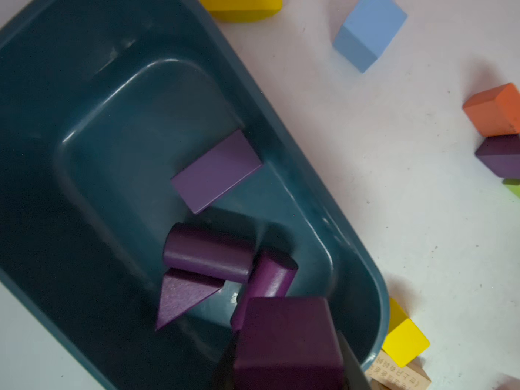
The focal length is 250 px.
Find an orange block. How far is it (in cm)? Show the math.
Pixel: (498, 111)
Edge pixels: (485, 91), (512, 133)
Apparent size = √((512 - 485)² + (133 - 91)²) = 50 px
Physical size ≈ 3.3 cm
Depth = focal length · physical size / apparent size = 250 · 3.3 / 50 = 16.5 cm
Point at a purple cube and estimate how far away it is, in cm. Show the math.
Pixel: (510, 154)
Edge pixels: (507, 135), (516, 179)
Apparent size = √((516 - 507)² + (179 - 135)²) = 45 px
Physical size ≈ 3.2 cm
Depth = focal length · physical size / apparent size = 250 · 3.2 / 45 = 17.8 cm
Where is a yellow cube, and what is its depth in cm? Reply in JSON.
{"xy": [237, 4], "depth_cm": 15.9}
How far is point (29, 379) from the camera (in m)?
0.21
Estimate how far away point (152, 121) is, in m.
0.18
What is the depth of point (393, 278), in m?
0.21
